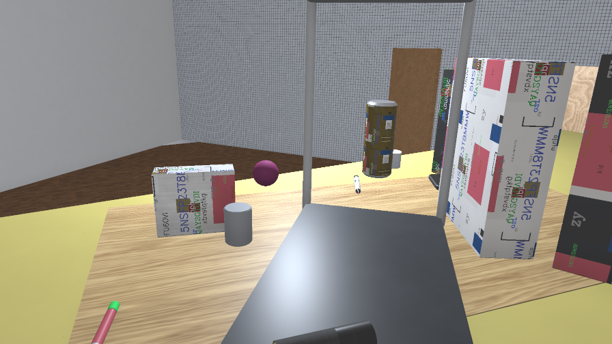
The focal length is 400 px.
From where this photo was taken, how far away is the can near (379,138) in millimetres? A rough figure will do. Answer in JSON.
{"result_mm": 687}
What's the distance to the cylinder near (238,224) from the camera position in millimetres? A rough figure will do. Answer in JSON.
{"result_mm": 443}
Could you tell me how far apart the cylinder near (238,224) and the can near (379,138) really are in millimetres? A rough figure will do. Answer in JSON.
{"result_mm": 338}
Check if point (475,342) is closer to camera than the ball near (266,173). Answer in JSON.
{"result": true}
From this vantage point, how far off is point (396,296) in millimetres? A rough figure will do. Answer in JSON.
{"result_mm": 349}
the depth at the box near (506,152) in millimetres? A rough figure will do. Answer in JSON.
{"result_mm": 405}
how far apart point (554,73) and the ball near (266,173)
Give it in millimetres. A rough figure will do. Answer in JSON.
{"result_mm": 405}
